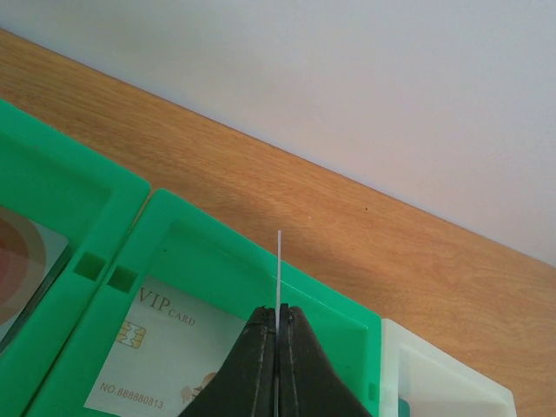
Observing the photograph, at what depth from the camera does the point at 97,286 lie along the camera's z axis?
0.321 ft

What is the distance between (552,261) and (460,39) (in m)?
0.581

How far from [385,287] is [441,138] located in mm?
136

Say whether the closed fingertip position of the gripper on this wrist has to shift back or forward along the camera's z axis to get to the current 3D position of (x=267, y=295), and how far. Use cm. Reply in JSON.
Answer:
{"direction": "forward", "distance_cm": 5.9}

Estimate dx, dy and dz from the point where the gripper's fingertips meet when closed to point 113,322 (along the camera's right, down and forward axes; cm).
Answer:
(-4.6, -0.1, 0.0)

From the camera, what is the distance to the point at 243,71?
0.217m

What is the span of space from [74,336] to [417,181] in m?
0.325

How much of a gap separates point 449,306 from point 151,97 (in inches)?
13.47

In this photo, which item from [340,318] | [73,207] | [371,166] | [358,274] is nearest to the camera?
[73,207]

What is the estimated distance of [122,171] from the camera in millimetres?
114

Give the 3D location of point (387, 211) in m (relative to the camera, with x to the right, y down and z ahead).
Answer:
(0.115, 0.006, 0.349)

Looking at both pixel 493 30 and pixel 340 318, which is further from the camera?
pixel 493 30

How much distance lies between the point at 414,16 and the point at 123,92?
0.589 ft

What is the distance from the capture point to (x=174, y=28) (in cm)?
18.9

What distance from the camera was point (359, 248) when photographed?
300 mm

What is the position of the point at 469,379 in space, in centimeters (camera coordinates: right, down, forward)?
(11.1, 9.9, 19.3)

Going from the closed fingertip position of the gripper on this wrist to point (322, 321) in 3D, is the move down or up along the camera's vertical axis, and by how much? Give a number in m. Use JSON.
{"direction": "down", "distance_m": 0.020}

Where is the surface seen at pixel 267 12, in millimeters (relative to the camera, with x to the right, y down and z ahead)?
(-4, -103, 181)

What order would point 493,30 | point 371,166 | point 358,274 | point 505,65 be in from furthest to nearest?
1. point 371,166
2. point 358,274
3. point 505,65
4. point 493,30

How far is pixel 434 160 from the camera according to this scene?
0.307m

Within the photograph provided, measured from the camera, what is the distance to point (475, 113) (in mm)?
250

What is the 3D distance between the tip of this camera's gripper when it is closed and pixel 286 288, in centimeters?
4.5

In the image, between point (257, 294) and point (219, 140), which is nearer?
point (257, 294)

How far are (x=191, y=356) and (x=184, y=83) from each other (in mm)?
168

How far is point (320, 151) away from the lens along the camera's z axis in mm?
296

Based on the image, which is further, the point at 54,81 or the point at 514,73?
the point at 514,73

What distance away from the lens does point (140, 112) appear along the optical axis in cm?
22.0
